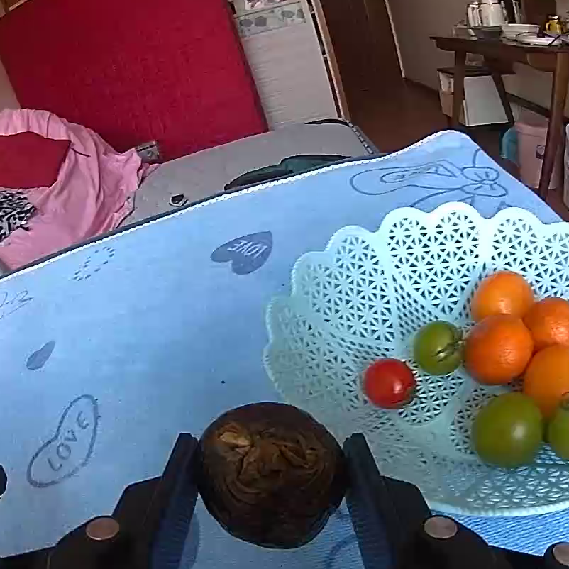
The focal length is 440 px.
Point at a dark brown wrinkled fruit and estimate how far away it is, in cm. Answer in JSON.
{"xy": [270, 485], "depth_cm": 10.3}
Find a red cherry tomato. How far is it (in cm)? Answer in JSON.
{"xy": [388, 379], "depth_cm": 21.5}
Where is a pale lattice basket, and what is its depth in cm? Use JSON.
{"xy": [357, 306], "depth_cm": 26.5}
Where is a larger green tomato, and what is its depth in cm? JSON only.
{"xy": [506, 434], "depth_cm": 16.6}
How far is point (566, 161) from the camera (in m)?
1.451
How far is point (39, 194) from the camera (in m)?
1.398
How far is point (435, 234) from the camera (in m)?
0.274
